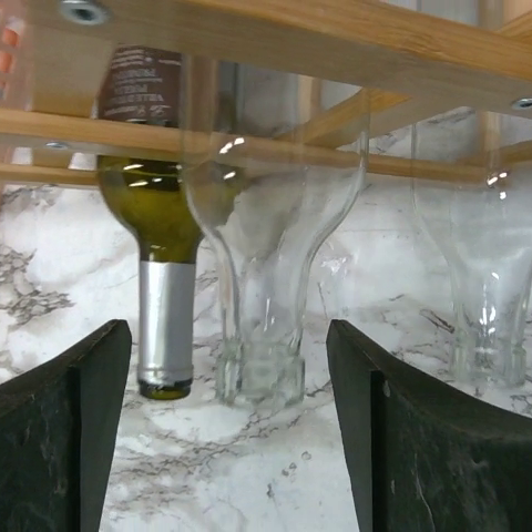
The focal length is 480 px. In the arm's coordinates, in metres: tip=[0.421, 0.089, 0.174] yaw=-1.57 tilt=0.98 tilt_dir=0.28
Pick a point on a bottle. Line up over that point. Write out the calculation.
Bottle: pixel (139, 96)
Where the gripper would land: (246, 327)
Gap right in the image ≈ -0.062 m
Gap up in the image ≈ 0.099 m
Image right, in the arm's axes = (cos(yaw), sin(yaw)) = (cos(-1.57), sin(-1.57)) = (0.001, -1.000)
Image up, in the arm's axes = (-sin(yaw), cos(yaw)) = (1.000, 0.001)
Move = gap right × image right + gap up × image up = -0.062 × (0.001, -1.000) + 0.099 × (1.000, 0.001) = (0.099, 0.062) m
Goal = tip + move = (0.421, 0.089) + (0.099, 0.062) = (0.520, 0.151) m
Distance to move = √(0.099² + 0.062²) = 0.117 m
Lined up already (within 0.02 m)? 0.117 ≥ 0.02, so no
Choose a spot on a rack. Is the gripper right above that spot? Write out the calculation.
Rack: pixel (432, 65)
Where the gripper would land: (246, 327)
Gap right in the image ≈ 0.061 m
Gap up in the image ≈ 0.057 m
Image right, in the arm's axes = (cos(yaw), sin(yaw)) = (cos(-1.57), sin(-1.57)) = (0.001, -1.000)
Image up, in the arm's axes = (-sin(yaw), cos(yaw)) = (1.000, 0.001)
Move = gap right × image right + gap up × image up = 0.061 × (0.001, -1.000) + 0.057 × (1.000, 0.001) = (0.057, -0.061) m
Goal = tip + move = (0.421, 0.089) + (0.057, -0.061) = (0.478, 0.028) m
Distance to move = √(0.057² + (-0.061)²) = 0.083 m
Lined up (within 0.02 m)? 0.083 ≥ 0.02, so no
